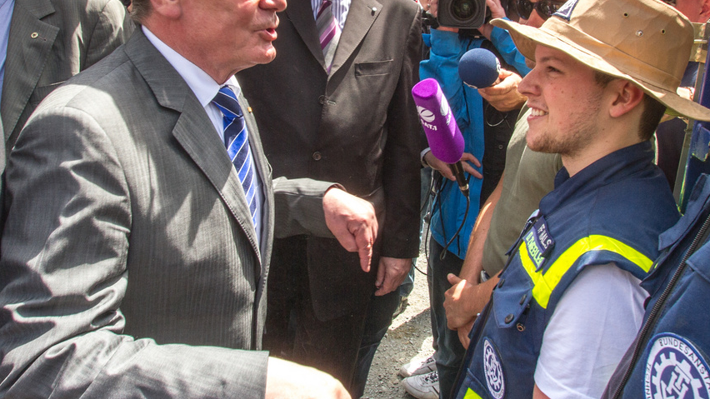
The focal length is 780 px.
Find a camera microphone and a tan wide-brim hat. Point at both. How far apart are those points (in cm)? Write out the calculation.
Camera microphone: pixel (440, 127), depth ≈ 158.5 cm
Tan wide-brim hat: pixel (622, 42), depth ≈ 108.7 cm
Difference across the image ≈ 24.6 cm
Depth difference = 158.5 - 108.7 = 49.8 cm
Straight-line distance = √(difference across the image² + depth difference²) = √(24.6² + 49.8²) = 55.5 cm
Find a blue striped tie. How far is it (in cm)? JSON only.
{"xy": [239, 149], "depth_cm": 119.1}
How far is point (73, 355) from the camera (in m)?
0.84
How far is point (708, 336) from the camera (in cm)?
69.2
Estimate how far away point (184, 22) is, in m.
1.13
